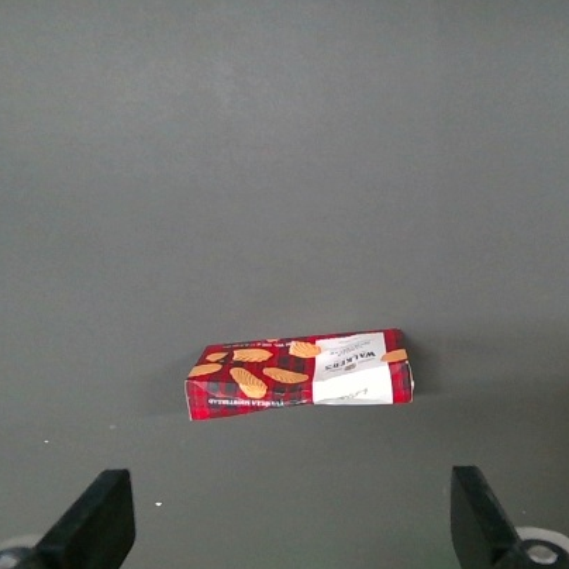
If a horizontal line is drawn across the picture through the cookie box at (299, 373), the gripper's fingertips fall below it.
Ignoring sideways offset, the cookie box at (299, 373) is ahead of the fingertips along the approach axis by 34.0 cm.
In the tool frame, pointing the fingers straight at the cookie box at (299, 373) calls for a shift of 1.3 cm to the left and 7.6 cm down.
